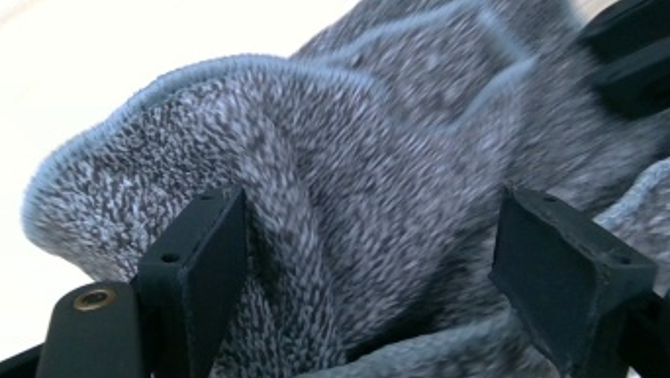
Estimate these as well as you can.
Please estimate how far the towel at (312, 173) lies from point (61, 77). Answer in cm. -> I'd say 15.1 centimetres.
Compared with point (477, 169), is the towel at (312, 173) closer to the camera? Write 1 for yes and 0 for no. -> 1
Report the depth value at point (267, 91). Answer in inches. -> 4.7 inches from the camera.
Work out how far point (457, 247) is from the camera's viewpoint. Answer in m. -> Its depth is about 0.130 metres.
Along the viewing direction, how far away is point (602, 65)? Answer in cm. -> Estimated at 17.1 centimetres.
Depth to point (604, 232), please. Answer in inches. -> I'd estimate 3.0 inches.
